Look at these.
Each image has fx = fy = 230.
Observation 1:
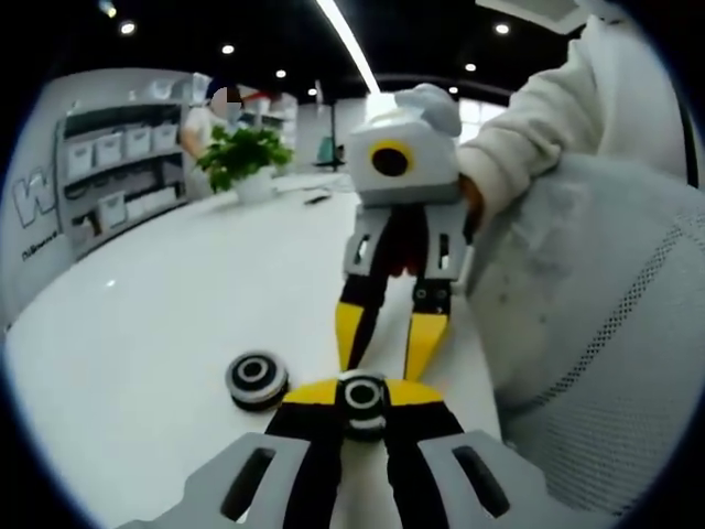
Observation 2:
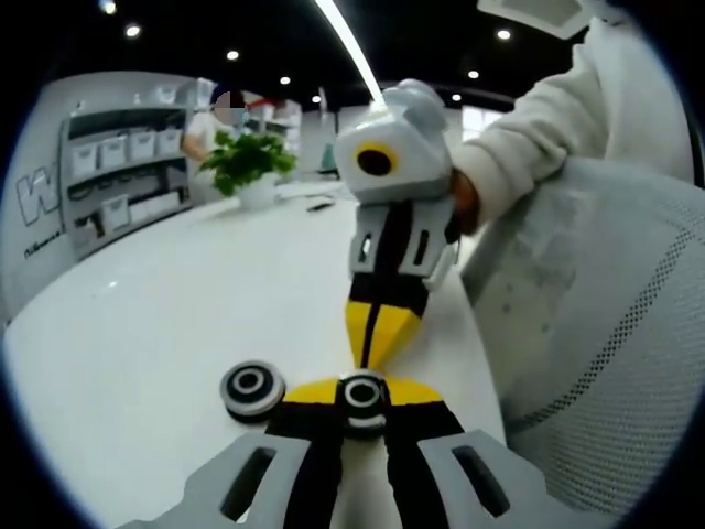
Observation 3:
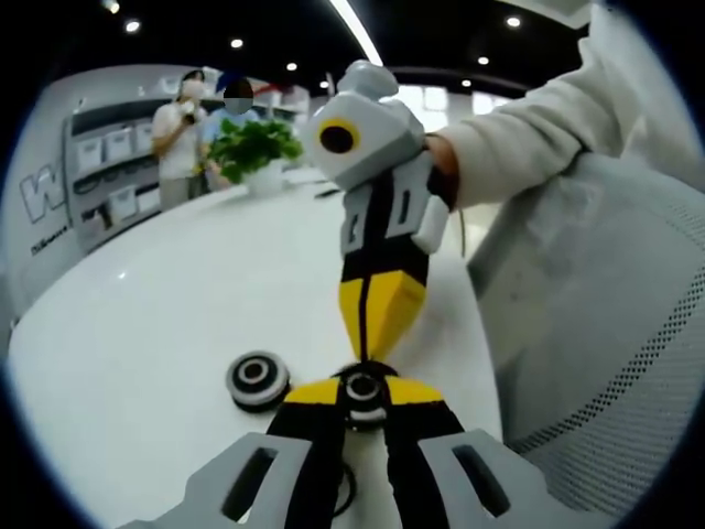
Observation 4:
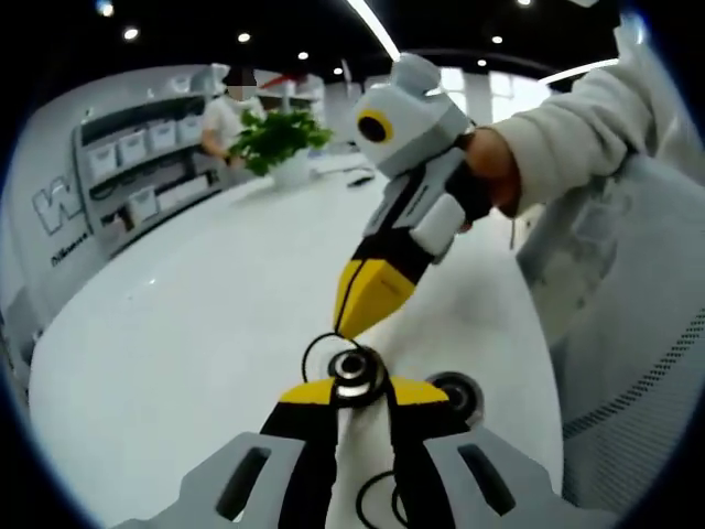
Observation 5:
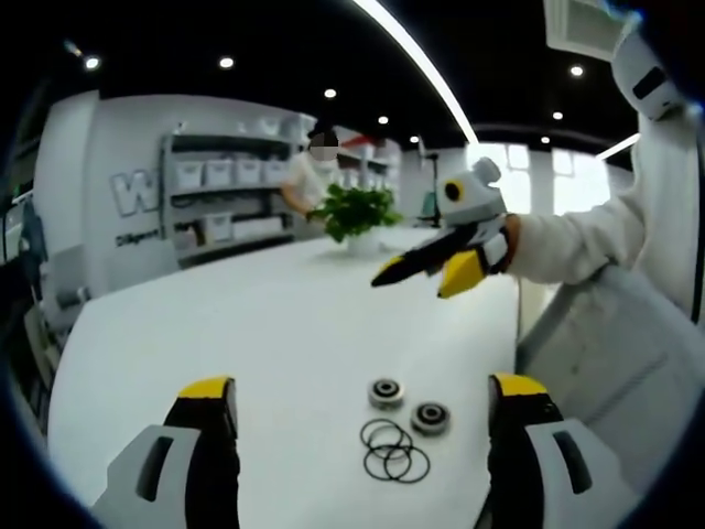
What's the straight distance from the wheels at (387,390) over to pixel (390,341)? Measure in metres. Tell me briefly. Between the wheels at (387,390) and pixel (390,341), the distance is 0.136 m.
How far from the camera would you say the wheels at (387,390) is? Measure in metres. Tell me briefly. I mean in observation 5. The camera is separated from the wheels at (387,390) by 0.243 m.
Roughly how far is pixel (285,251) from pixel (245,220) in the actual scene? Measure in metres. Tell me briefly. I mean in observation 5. The segment joining pixel (285,251) and pixel (245,220) has a length of 1.844 m.
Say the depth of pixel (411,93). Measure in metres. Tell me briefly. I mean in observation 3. The range from the camera to pixel (411,93) is 3.876 m.
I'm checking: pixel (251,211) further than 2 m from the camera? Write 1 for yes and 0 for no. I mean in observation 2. 0
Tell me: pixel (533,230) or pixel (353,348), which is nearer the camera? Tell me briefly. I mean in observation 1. Looking at pixel (533,230) and pixel (353,348), the camera sits closer to pixel (353,348).
